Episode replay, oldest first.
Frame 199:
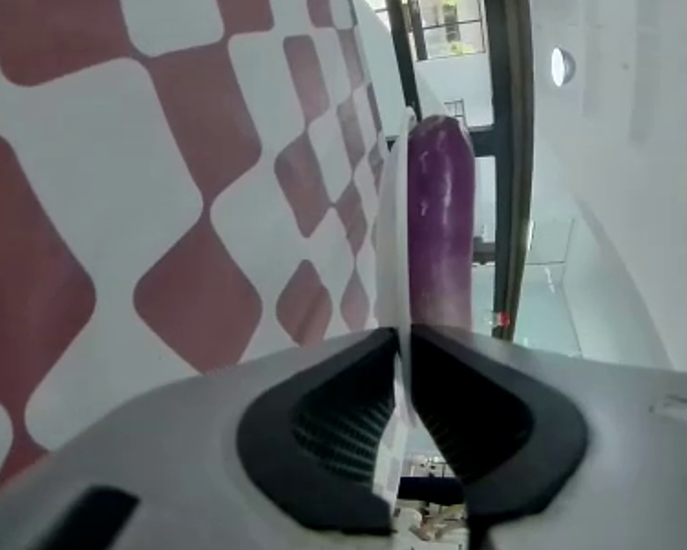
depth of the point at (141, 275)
13.3 centimetres.
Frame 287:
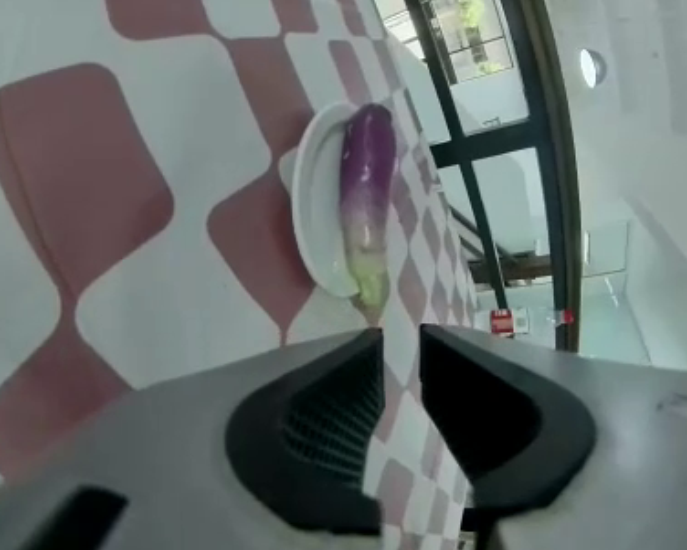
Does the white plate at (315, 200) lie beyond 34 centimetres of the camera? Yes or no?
No.
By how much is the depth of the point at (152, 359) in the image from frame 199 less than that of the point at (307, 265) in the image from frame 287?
5.3 centimetres.
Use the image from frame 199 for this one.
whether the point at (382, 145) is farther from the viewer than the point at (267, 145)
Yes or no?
Yes.
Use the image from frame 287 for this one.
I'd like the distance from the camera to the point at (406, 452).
31.3 centimetres.
